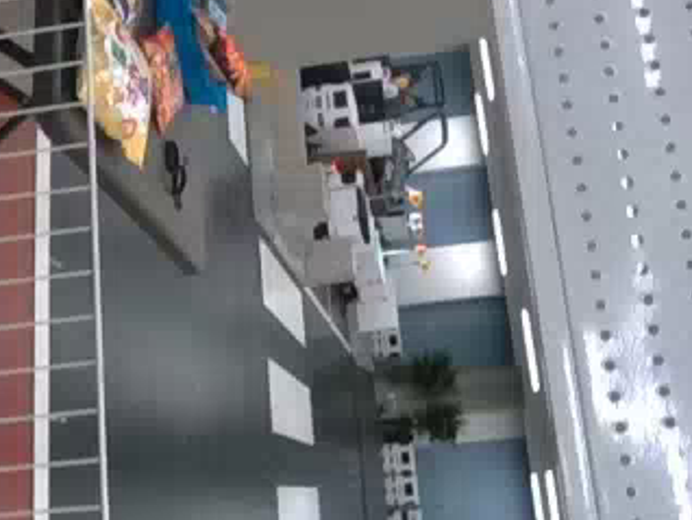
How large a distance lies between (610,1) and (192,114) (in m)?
1.524

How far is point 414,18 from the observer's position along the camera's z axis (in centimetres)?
240.8

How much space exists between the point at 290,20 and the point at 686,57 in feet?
6.585

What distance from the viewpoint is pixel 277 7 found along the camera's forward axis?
7.578 feet

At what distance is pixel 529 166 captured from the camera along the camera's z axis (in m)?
0.473

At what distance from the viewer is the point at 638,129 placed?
47.3cm

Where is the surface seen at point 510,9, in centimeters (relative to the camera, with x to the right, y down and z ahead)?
(9.3, -14.3, 49.2)

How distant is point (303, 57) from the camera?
99.96 inches

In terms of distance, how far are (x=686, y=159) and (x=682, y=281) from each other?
67 millimetres

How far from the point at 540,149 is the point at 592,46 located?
0.218 feet

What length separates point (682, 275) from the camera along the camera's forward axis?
0.457 meters

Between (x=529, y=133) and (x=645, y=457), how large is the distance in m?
0.181

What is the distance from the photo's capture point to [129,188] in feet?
4.487

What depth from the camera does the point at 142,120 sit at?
52.18 inches

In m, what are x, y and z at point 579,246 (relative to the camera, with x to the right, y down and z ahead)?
(0.124, -0.007, 0.463)

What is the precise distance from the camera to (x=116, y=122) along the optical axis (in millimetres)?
1252

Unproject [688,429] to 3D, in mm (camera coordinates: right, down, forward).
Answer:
(173, 86, 441)

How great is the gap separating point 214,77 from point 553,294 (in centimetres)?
138.2
